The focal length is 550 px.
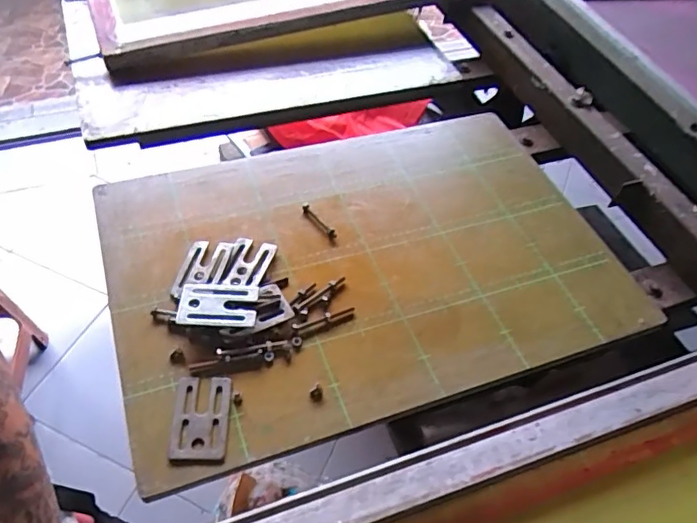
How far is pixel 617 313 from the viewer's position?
2.104 ft

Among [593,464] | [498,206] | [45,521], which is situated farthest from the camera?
[498,206]

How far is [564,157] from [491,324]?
1.247 ft

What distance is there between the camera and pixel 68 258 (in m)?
1.62

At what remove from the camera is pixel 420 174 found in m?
0.75

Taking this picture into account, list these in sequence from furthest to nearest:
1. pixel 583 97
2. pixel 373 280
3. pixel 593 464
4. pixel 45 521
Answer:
pixel 583 97, pixel 373 280, pixel 593 464, pixel 45 521

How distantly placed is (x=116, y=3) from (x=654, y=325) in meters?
0.90

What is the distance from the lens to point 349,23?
0.92m

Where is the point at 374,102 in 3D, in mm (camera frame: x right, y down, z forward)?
(40, -249, 853)

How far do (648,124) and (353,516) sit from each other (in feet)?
2.38

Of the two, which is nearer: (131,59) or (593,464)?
(593,464)

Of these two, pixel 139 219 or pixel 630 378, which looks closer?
pixel 630 378

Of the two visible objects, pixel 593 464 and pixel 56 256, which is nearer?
pixel 593 464

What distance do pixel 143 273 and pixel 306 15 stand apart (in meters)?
0.54

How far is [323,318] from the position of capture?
595 mm

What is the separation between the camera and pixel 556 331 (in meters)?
0.61

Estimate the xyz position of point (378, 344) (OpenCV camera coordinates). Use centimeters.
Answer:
(3.2, 8.9, 58.9)

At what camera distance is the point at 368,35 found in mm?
956

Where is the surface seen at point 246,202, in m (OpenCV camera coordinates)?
(-0.130, -0.075, 0.693)

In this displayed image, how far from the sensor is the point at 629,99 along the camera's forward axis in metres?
0.86

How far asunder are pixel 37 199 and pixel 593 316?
5.401 ft

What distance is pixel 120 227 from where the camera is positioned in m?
0.64

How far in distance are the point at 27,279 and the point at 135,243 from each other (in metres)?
1.18
